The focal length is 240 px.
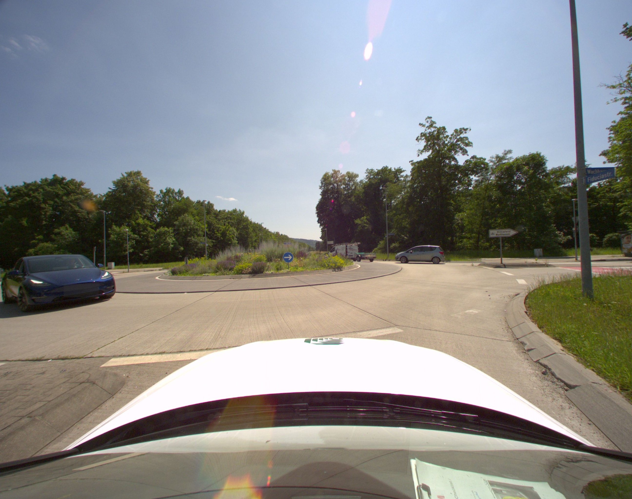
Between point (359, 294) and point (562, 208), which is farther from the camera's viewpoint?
point (562, 208)

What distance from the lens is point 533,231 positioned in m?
28.7

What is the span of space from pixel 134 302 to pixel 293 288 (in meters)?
4.86

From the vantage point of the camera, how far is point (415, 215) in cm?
3650

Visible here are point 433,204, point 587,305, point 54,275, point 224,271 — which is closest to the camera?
point 587,305

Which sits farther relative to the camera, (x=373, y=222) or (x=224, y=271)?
(x=373, y=222)

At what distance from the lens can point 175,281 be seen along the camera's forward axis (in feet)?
38.8

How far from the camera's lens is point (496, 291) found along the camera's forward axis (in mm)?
7296

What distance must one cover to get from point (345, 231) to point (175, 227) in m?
37.1

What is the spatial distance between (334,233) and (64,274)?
59.3 metres

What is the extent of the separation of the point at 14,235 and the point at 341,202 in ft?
190

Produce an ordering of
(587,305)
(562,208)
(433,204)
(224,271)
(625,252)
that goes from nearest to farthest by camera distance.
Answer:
1. (587,305)
2. (224,271)
3. (625,252)
4. (433,204)
5. (562,208)

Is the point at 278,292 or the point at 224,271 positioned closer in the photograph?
the point at 278,292

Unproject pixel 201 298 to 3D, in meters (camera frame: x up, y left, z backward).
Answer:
(-1.55, 3.76, -7.45)

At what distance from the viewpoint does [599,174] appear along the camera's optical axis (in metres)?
5.54

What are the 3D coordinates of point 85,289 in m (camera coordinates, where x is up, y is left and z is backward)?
(-1.27, 7.35, -7.41)

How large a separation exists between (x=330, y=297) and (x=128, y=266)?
4220 cm

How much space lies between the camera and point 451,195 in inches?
1359

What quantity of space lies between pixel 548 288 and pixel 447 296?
2572 millimetres

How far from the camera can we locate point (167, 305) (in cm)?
658

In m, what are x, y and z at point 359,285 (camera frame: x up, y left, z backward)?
(-1.41, -1.48, -9.11)

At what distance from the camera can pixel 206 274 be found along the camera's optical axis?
12.1 m

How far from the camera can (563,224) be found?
42738 millimetres
